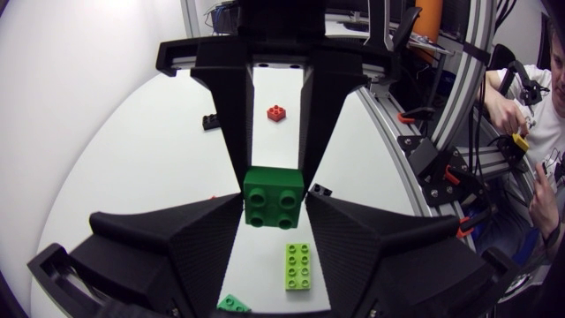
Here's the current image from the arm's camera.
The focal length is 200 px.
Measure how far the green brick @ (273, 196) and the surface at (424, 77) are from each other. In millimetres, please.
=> Roughly 1962mm in a straight line.
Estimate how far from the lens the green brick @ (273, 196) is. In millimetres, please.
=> That's 104mm.
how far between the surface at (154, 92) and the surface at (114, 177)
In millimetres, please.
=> Looks like 424mm.
